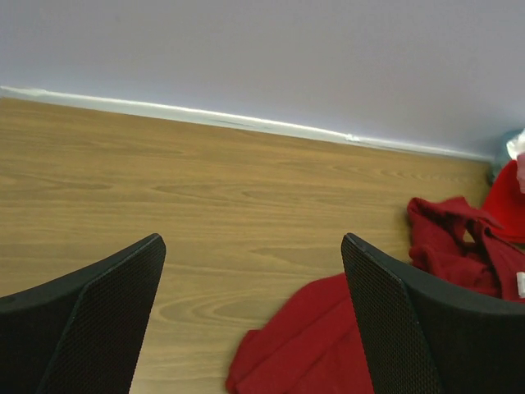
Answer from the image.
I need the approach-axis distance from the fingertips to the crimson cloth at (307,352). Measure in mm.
10
